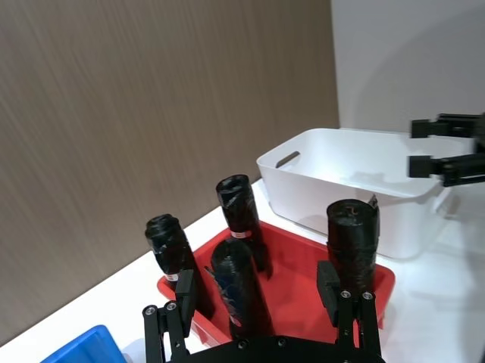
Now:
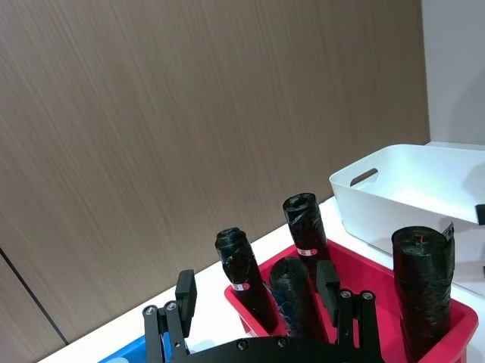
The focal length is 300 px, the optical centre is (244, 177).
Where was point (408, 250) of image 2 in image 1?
[343, 221]
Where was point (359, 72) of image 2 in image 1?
[280, 58]
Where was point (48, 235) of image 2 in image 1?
out of view
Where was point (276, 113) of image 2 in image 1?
[202, 95]
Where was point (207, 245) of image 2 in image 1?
[131, 237]
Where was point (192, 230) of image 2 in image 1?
[113, 222]
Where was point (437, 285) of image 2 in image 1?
[366, 251]
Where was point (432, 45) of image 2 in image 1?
[341, 38]
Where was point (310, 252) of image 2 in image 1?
[244, 235]
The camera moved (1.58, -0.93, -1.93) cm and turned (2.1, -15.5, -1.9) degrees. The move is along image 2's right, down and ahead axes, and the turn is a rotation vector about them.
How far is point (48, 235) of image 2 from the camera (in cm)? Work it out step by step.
Match in image 1: out of view, so can't triangulate
Depth ~ 47.0 cm
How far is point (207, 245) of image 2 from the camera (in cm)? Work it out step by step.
Match in image 1: (131, 237)
Lens distortion: small
With the camera's turn undone = (131, 237) rotated by (-2.1, 15.5, 1.9) degrees = (215, 242)
Shift in x = 215 - 207 = 8 px, too small to triangulate
Depth ~ 60.1 cm
